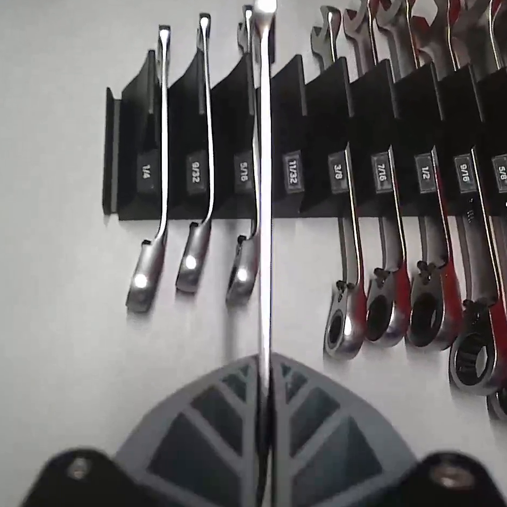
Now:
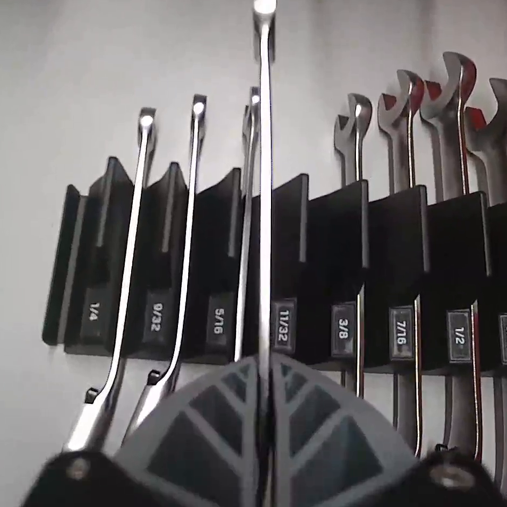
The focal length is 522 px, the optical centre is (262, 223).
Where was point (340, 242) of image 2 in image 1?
[326, 113]
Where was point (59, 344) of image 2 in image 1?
[113, 213]
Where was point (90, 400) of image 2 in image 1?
[145, 245]
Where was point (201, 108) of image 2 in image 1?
[207, 22]
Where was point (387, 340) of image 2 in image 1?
[372, 178]
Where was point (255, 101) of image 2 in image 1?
[247, 16]
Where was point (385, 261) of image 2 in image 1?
[364, 119]
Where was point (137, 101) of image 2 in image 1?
[152, 22]
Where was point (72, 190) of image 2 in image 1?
[109, 91]
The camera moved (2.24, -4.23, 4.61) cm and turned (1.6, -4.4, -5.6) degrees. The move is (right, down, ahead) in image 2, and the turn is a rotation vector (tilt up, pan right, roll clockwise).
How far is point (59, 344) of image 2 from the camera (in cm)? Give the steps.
Match in image 1: (113, 213)
Lens distortion: small
Without the rotation = (113, 213) rotated by (-1.6, 4.4, 5.6) degrees = (156, 215)
Parallax in y = 215 - 344 = -129 px
Pixels from centre = 215 - 223 = -8 px
Depth = (focal length · move down - pixels from centre · move ahead) / parallax = (522 · (-4.23) - (-8) · 4.61) / (-129) = (-2208.06 - (-36.88)) / (-129) = -2171.18 / (-129) = 16.8 cm
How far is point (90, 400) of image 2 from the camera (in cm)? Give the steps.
Match in image 1: (145, 245)
Lens distortion: small
Without the rotation = (145, 245) rotated by (-1.6, 4.4, 5.6) degrees = (184, 250)
Parallax in y = 250 - 400 = -150 px
Pixels from centre = 250 - 223 = 27 px
Depth = (focal length · move down - pixels from centre · move ahead) / parallax = (522 · (-4.23) - 27 · 4.61) / (-150) = (-2208.06 - 124.47) / (-150) = -2332.53 / (-150) = 15.6 cm
